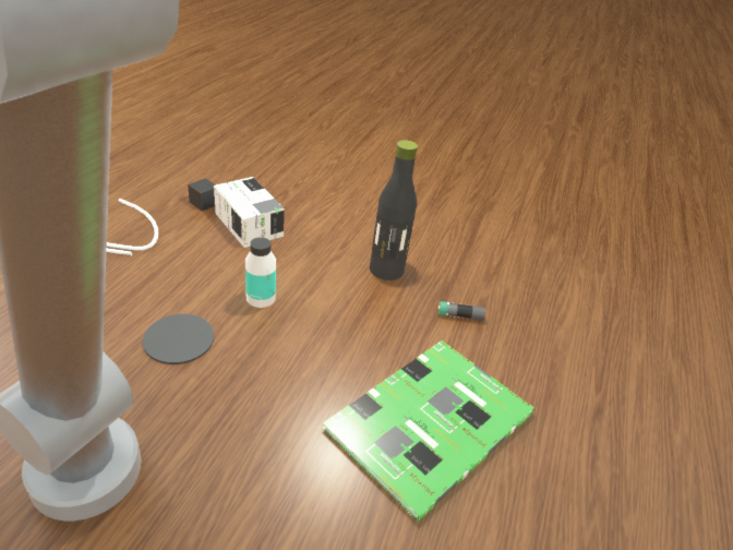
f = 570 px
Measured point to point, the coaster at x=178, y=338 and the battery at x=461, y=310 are 0.424 meters apart.
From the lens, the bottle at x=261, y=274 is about 0.828 meters away.
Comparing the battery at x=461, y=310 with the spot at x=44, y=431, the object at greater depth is the battery at x=461, y=310.
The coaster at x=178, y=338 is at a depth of 0.792 meters.
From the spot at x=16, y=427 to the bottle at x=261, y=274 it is 0.391 meters.
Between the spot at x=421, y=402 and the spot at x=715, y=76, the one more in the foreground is the spot at x=421, y=402.
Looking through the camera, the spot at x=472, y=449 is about 0.697 meters away.
